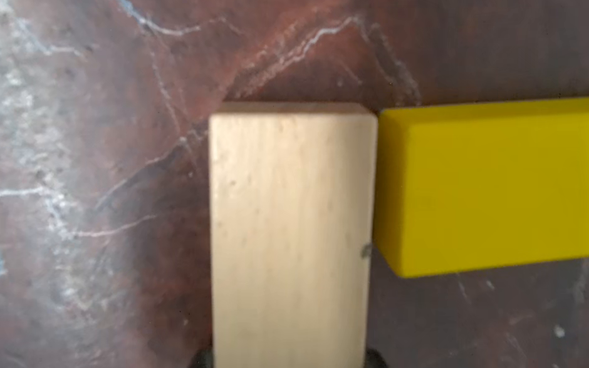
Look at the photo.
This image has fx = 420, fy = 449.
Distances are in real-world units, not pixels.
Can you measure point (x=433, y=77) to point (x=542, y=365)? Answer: 8 cm.
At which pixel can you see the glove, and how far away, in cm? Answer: No glove in view, so I can't say.
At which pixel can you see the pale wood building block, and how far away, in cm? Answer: (x=289, y=228), 8 cm
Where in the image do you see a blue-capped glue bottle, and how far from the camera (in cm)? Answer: I can't answer that: there isn't a blue-capped glue bottle in the photo.
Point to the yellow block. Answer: (x=587, y=181)
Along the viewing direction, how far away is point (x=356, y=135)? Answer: 7 cm.
